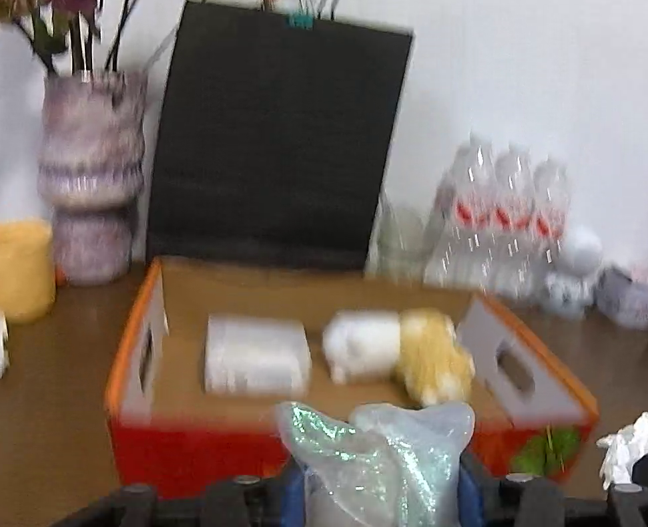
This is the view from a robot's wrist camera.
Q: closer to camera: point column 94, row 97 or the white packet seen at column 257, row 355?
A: the white packet seen at column 257, row 355
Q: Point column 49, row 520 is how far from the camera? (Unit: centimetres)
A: roughly 24.4 cm
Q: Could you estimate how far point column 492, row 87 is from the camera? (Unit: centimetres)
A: roughly 64.4 cm
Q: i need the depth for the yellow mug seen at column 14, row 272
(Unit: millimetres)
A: roughly 434 mm
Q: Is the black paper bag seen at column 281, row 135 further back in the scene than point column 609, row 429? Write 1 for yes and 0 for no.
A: 1
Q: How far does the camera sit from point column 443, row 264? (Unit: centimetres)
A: roughly 68.3 cm
